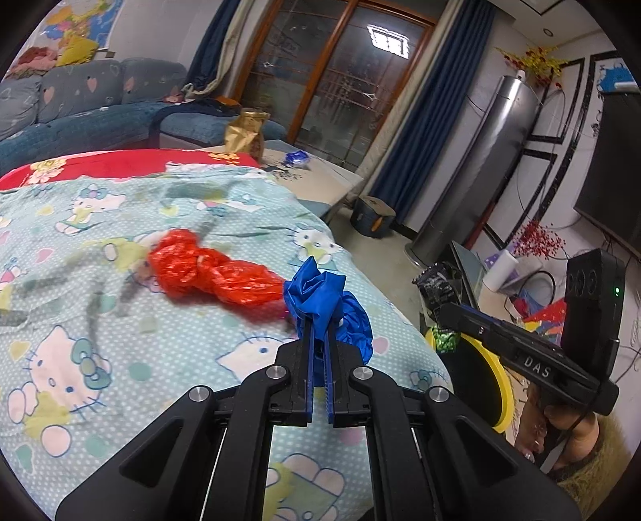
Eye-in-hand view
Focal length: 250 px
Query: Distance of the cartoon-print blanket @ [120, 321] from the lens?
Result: Approximately 166 mm
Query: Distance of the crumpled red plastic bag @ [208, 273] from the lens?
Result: Approximately 215 mm
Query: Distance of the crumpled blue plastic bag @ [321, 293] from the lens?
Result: Approximately 119 mm
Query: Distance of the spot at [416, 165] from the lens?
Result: Approximately 1800 mm
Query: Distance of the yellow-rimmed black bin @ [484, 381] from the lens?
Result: Approximately 421 mm
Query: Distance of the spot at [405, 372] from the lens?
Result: Approximately 244 mm
